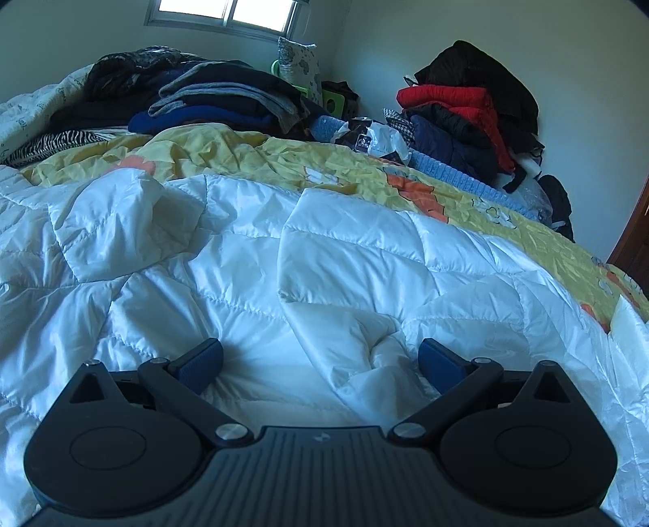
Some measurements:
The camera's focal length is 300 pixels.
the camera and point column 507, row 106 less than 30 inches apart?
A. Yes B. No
B.

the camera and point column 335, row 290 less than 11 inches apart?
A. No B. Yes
B.

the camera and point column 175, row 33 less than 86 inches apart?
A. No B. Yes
B.

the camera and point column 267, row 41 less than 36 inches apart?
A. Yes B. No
B.

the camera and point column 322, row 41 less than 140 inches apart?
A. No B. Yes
B.

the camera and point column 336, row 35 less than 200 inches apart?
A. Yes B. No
A.

